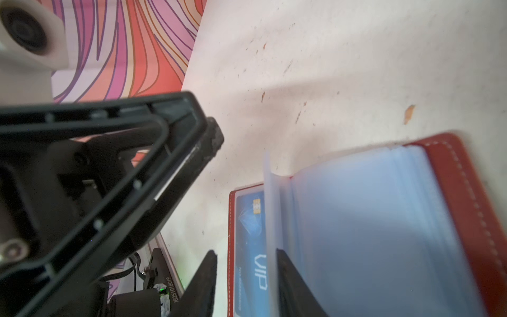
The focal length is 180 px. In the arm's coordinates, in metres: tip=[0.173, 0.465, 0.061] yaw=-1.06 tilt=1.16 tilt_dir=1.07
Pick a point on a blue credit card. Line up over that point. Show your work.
Blue credit card: pixel (250, 263)
Where the gripper would land: (240, 258)
Offset right in the picture ≈ -0.032 m (measured in the arm's xy plane; from this camera angle, the point appears right of the landing spot)
Offset up in the picture ≈ -0.006 m
Picture right, in the arm's axes = (cos(yaw), sin(yaw)) = (cos(-1.06), sin(-1.06)) = (0.489, -0.872)
Picture up, in the arm's axes = (-sin(yaw), cos(yaw)) = (0.872, 0.489)
Move = offset right × picture right + offset up × picture up = -0.032 × (0.489, -0.872) + (-0.006) × (0.872, 0.489) = (-0.021, 0.025) m
Target = tip + move = (0.173, 0.465) + (-0.021, 0.025) = (0.152, 0.490) m
Length of the move = √((-0.021)² + 0.025²) = 0.033 m
Already lined up (within 0.02 m)? 0.033 ≥ 0.02, so no
